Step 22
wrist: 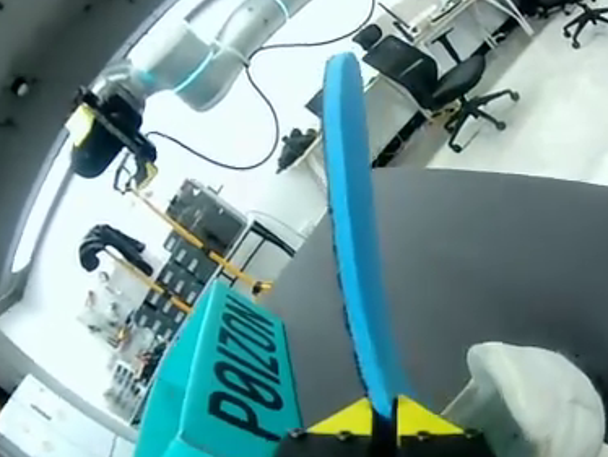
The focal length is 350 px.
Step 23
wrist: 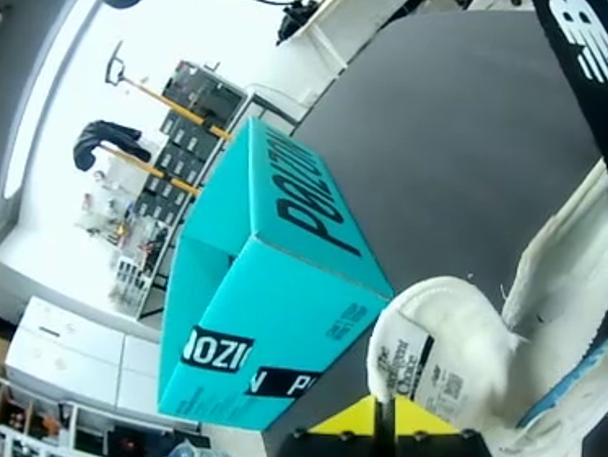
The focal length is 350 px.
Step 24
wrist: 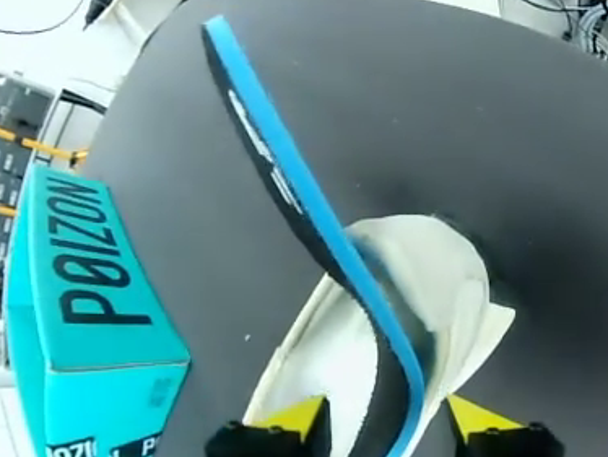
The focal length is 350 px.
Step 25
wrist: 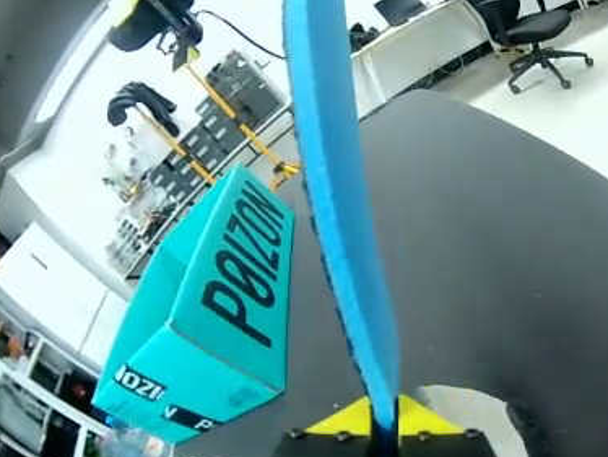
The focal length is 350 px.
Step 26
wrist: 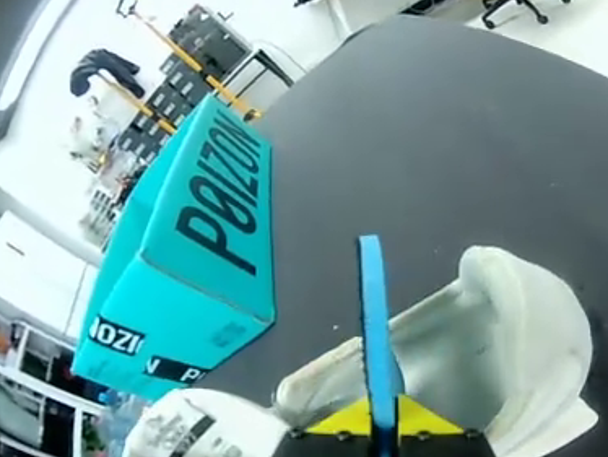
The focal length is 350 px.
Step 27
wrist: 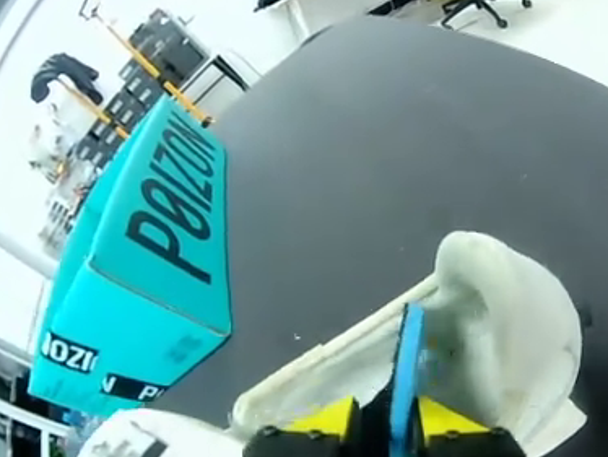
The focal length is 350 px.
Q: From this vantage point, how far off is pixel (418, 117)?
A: 32.0 cm
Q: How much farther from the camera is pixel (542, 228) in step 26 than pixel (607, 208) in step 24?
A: 4.1 cm
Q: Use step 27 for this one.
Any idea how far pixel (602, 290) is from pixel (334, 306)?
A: 18.8 cm
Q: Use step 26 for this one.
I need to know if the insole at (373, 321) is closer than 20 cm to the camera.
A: yep
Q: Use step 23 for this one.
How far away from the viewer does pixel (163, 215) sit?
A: 278.3 cm
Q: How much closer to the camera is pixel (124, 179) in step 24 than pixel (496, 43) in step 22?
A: 255.7 cm
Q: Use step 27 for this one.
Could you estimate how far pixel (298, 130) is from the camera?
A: 46.5 cm
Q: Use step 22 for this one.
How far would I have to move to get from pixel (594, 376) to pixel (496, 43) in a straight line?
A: 415.2 cm
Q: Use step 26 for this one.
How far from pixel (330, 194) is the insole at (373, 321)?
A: 30.5 cm
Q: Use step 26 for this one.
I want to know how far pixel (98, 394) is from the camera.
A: 198.6 cm
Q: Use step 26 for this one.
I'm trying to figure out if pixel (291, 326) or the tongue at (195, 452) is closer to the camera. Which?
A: the tongue at (195, 452)
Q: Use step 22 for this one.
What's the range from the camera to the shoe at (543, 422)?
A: 9.3 cm
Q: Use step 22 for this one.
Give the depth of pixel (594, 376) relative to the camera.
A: 14.4 cm
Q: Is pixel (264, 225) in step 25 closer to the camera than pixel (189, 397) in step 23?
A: nope
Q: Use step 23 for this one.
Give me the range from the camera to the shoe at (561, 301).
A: 16.4 cm
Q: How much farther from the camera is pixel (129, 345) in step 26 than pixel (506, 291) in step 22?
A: 7.6 cm
